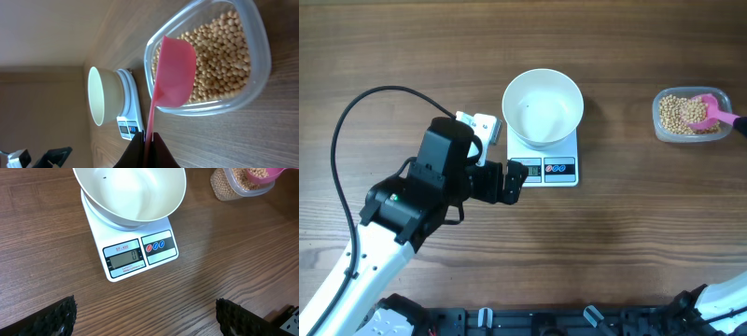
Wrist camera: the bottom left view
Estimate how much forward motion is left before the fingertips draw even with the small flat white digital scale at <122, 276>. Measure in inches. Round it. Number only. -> 6
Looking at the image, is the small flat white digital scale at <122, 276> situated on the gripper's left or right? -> left
